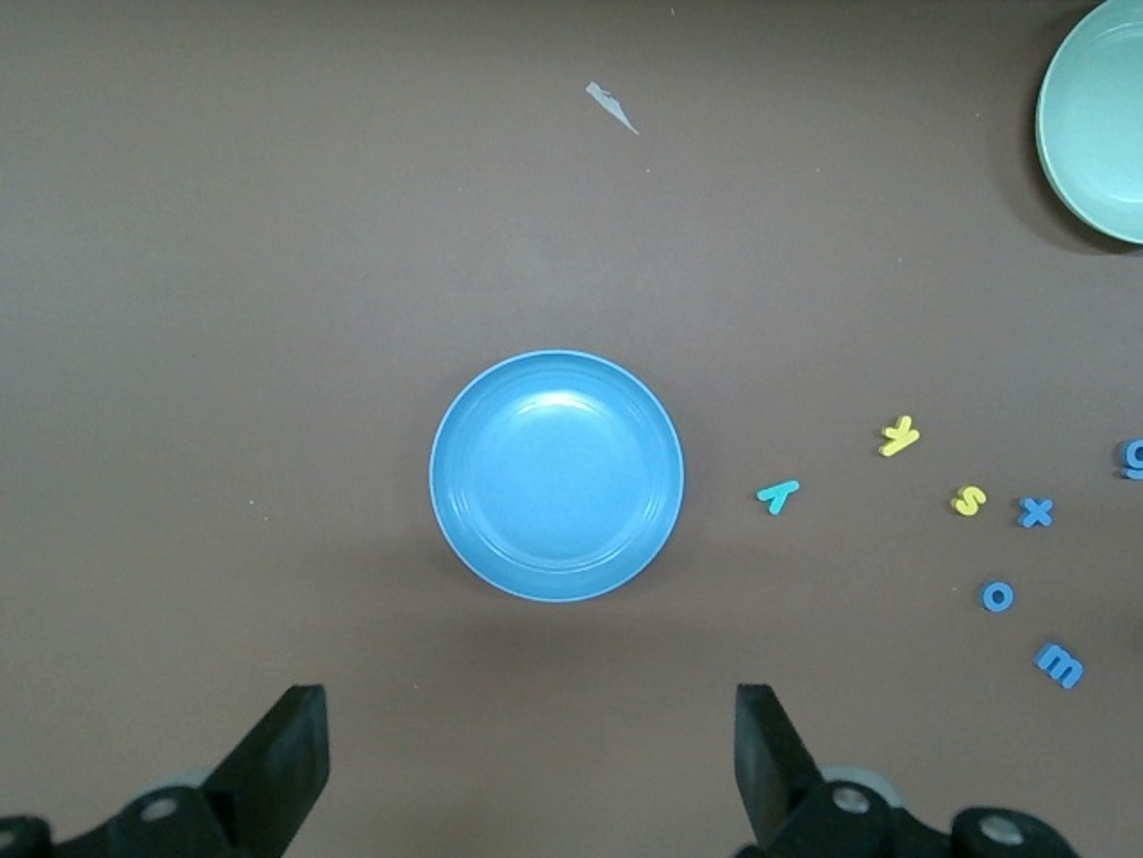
I'd like to know the width of the blue plate at (558,454).
196 mm
